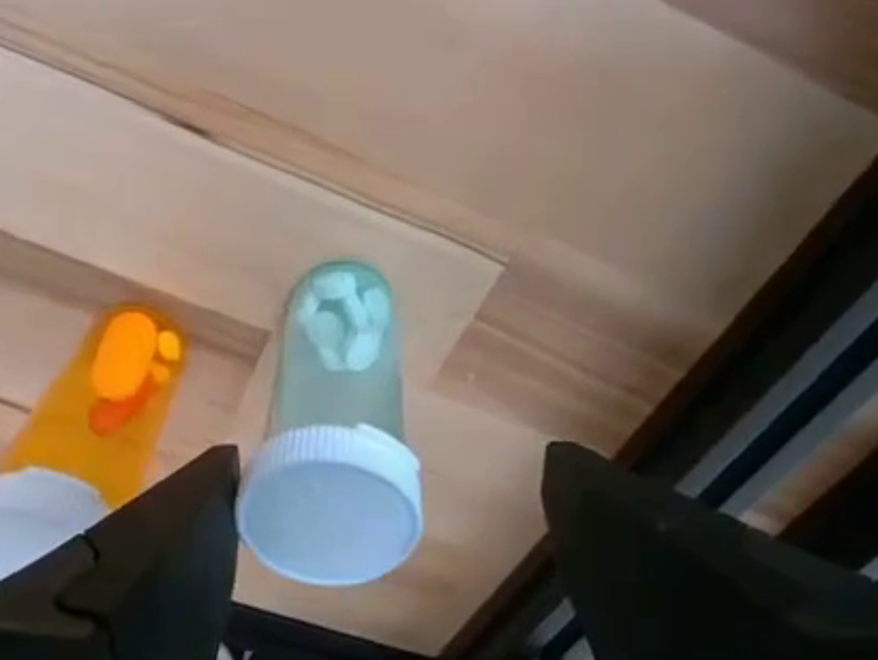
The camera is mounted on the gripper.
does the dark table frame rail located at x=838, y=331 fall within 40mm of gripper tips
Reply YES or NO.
NO.

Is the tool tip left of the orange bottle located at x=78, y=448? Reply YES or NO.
NO.

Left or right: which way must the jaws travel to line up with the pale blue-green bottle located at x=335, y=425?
Looks like left.

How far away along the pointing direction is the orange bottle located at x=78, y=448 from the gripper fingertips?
Estimated 6mm.

